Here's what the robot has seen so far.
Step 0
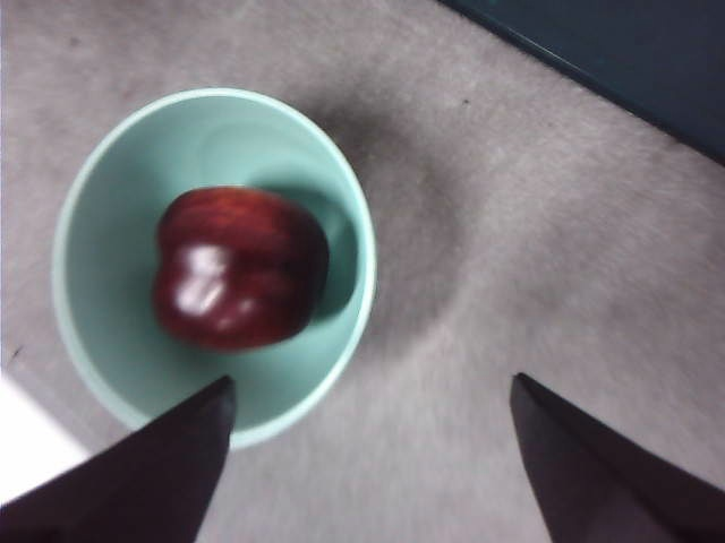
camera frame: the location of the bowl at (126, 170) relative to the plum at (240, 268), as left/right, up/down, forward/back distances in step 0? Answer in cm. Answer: 4.9 cm left, then 3.8 cm up, then 2.4 cm forward
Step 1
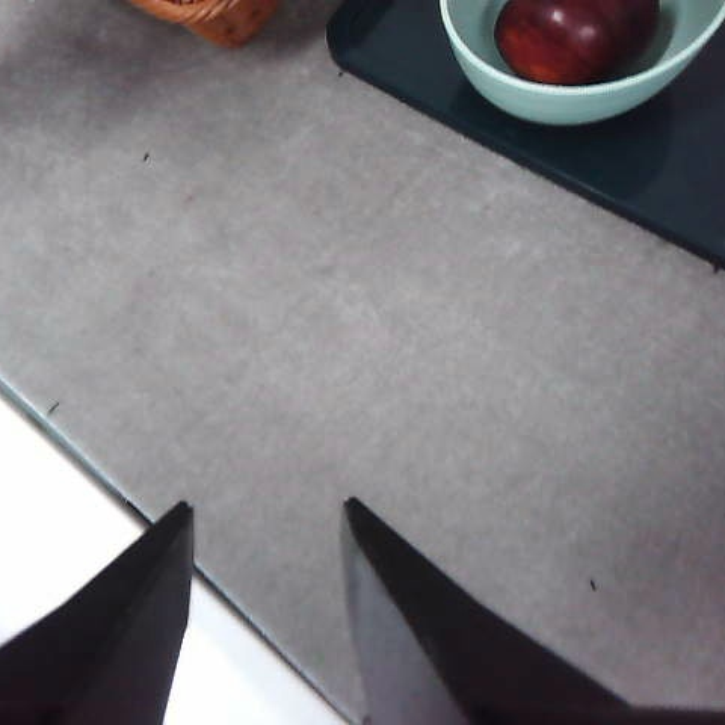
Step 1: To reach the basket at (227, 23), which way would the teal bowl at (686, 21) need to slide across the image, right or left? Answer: Left
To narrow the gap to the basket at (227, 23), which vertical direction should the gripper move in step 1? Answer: Up
